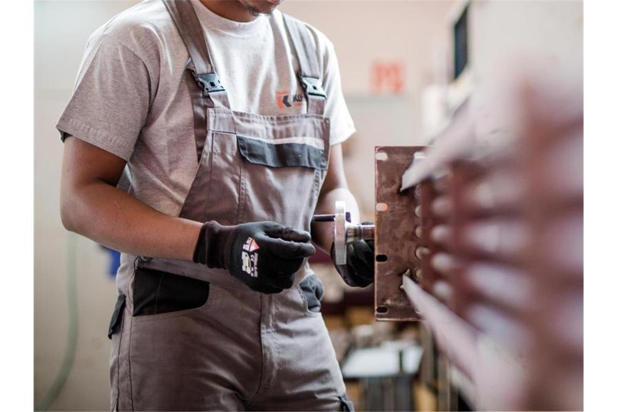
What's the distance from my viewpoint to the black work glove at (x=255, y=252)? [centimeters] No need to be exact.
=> around 159 cm
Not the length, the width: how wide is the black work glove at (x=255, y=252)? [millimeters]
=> around 113 mm
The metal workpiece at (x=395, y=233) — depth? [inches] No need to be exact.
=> around 64 in
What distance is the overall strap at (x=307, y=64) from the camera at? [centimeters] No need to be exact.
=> around 190 cm
